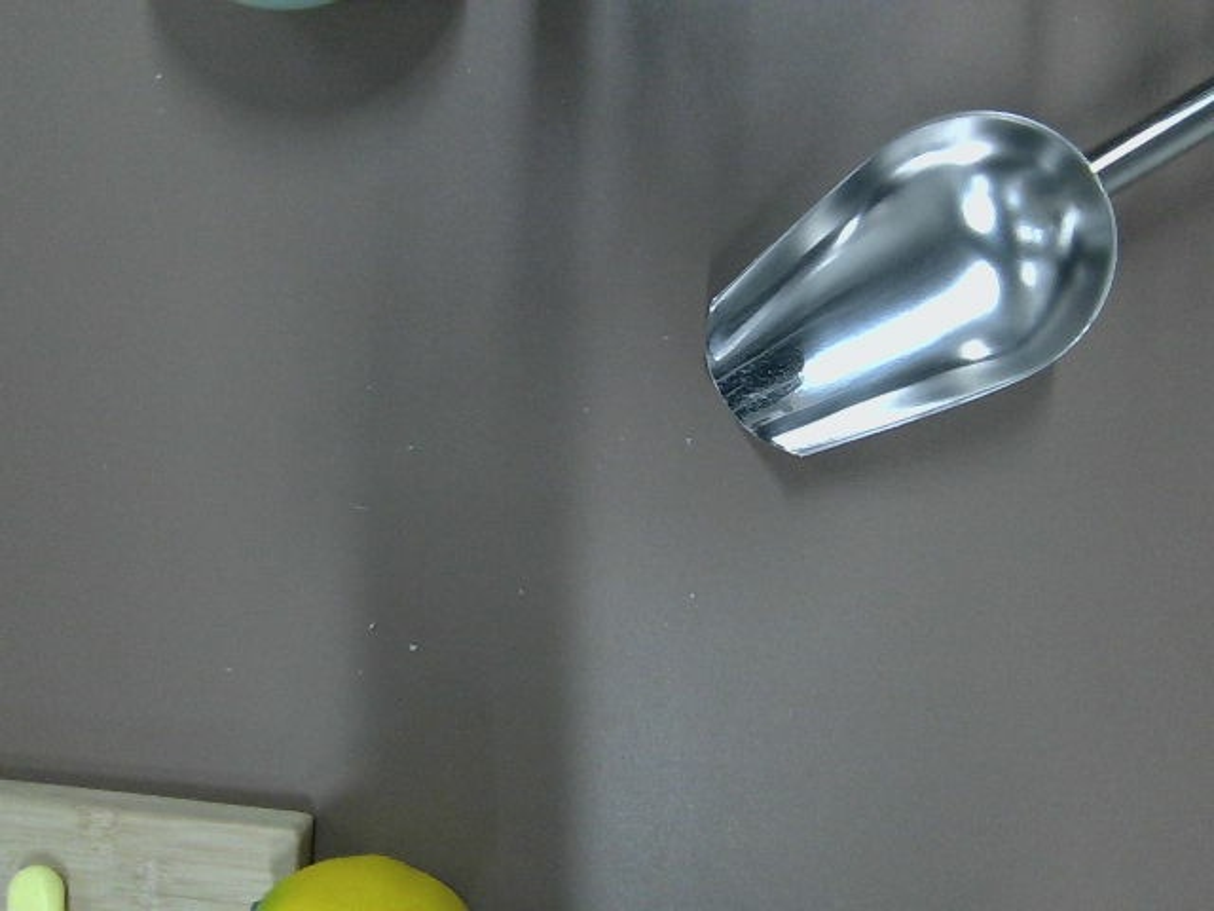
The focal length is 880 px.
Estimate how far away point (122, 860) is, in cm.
35.9
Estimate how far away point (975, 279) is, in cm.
33.1
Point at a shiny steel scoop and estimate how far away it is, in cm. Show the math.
Location: (951, 270)
Edges: (922, 125), (1019, 379)
Span in pixels = √((1019 − 922)² + (379 − 125)²) = 272 px
Real span ≈ 10.1 cm
Distance = focal length × real span ÷ span in pixels = 880 × 10.1 ÷ 272 = 32.7 cm
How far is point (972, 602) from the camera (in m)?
0.356
